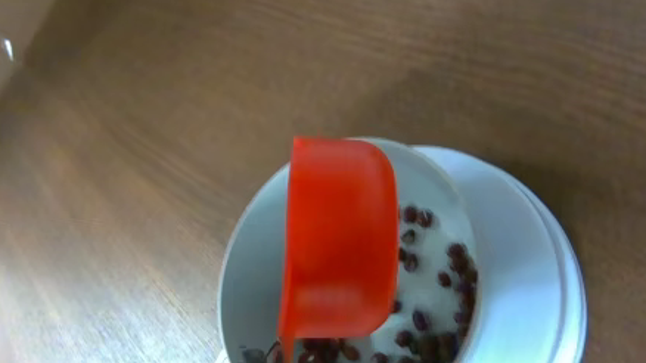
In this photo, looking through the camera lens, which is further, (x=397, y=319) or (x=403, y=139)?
(x=403, y=139)

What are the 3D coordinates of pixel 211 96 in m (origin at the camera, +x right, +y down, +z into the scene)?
(-0.102, -0.077, 0.433)

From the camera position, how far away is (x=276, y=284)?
23.7cm

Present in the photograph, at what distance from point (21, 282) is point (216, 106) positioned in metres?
0.318

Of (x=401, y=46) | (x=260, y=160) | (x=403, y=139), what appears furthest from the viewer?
(x=260, y=160)

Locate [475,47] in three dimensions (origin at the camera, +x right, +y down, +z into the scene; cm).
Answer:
(9.1, -8.0, 29.7)

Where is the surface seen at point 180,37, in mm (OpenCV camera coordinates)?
(-152, -152, 503)

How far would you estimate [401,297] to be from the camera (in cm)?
21.7

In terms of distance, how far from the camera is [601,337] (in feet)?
0.684

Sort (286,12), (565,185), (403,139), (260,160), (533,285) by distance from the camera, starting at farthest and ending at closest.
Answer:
(286,12) → (260,160) → (403,139) → (565,185) → (533,285)

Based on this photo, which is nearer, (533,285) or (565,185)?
(533,285)

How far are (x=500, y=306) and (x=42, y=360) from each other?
435 millimetres

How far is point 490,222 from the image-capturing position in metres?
0.208

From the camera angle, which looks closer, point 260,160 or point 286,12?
point 260,160

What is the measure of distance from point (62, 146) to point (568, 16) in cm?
54.9

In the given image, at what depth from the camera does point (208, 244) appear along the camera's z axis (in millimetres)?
364

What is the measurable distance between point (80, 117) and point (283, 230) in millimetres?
452

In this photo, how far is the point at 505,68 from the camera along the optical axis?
0.282m

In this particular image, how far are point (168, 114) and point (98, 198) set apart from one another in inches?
4.65

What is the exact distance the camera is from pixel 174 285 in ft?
1.203

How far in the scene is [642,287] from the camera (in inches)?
8.17

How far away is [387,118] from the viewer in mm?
314

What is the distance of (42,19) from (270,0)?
566 millimetres
